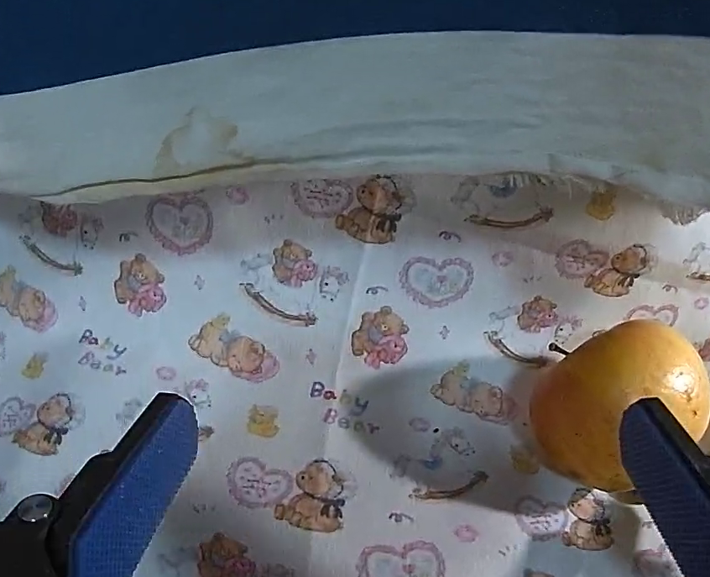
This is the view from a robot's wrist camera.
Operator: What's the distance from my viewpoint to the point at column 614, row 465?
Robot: About 19.3cm.
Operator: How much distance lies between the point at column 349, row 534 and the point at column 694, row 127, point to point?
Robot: About 19.6cm apart.
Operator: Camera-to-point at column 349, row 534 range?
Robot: Around 20.1cm.
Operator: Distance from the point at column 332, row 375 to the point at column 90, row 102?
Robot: Close to 17.8cm.
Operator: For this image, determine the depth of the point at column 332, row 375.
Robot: 26.9cm.
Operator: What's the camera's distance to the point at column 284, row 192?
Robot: 23.5cm or so.
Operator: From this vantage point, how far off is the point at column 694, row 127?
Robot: The point at column 694, row 127 sits about 11.1cm away.
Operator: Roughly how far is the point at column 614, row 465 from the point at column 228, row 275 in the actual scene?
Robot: Best guess: 20.5cm.
